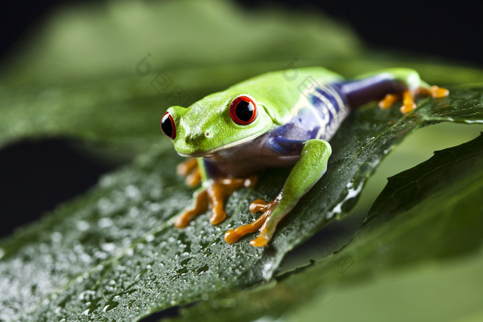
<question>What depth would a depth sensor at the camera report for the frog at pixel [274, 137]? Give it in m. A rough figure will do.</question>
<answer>roughly 0.12 m</answer>
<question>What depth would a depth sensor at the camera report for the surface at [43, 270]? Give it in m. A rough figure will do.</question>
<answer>roughly 0.13 m</answer>
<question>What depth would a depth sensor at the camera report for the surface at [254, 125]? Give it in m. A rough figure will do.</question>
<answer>roughly 0.12 m</answer>
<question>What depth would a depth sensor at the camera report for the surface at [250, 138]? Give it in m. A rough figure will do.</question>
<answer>roughly 0.12 m</answer>
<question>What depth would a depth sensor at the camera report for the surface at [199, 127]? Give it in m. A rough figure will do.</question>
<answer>roughly 0.12 m</answer>
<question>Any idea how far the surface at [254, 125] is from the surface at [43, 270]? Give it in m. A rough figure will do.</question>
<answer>roughly 0.05 m</answer>
